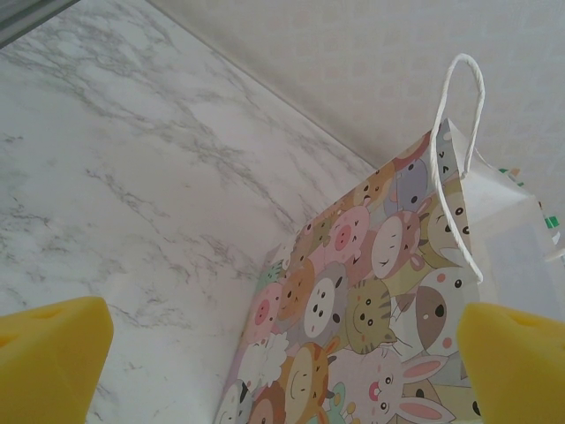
Query: How far do I shift left or right to line up with the bag @ (348, 342)? (in millimeters)
Result: 42 to the right
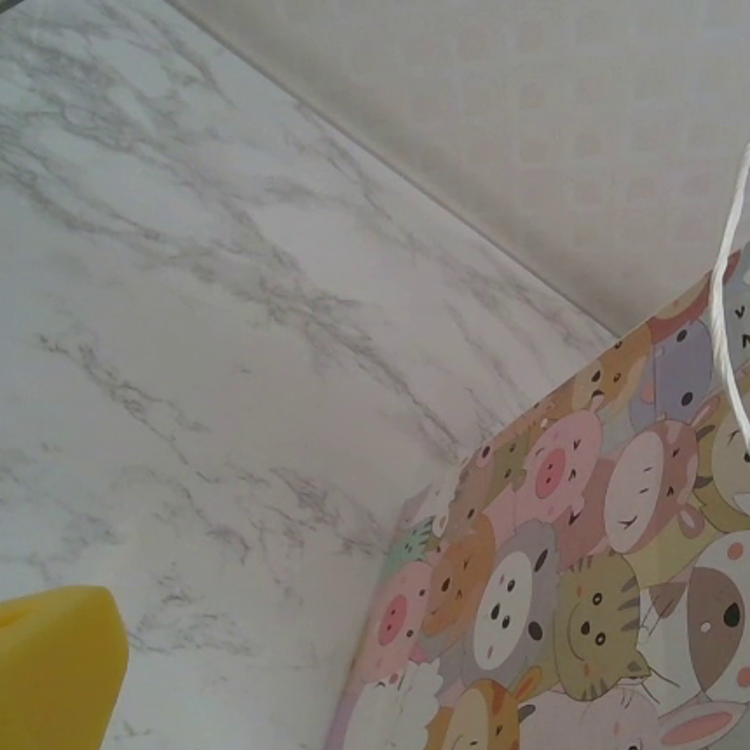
Query: How far do I shift left or right to line up with the bag @ (579, 661)? (in millimeters)
Result: 37 to the right
